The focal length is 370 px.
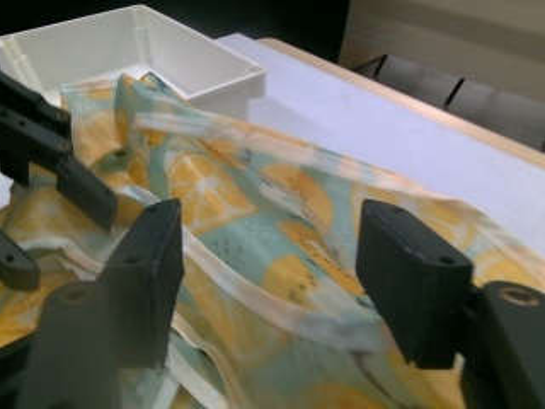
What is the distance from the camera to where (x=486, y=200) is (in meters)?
0.324

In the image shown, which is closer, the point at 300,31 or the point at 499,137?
the point at 499,137

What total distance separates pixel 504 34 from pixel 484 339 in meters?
1.492

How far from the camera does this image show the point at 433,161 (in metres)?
0.364

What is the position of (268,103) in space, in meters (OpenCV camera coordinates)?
(-0.006, -0.121, 0.445)

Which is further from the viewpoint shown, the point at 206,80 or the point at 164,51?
the point at 164,51

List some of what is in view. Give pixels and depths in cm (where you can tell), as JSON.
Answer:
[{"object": "cloth", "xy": [278, 237]}, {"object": "tray", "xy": [133, 46], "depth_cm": 50.7}]

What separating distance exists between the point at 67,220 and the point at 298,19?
1079mm

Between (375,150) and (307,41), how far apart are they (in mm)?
913

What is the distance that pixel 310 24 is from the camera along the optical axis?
3.742 feet

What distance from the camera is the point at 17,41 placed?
418 millimetres

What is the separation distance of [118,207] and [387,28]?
5.255 ft

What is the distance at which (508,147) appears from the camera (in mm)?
399

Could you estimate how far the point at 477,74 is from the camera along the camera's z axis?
137.1 centimetres

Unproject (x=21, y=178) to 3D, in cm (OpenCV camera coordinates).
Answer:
(-14.6, -1.5, 20.2)

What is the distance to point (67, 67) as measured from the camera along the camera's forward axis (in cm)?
46.7

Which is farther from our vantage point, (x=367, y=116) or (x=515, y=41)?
(x=515, y=41)

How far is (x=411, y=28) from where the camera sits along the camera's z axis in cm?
145.5
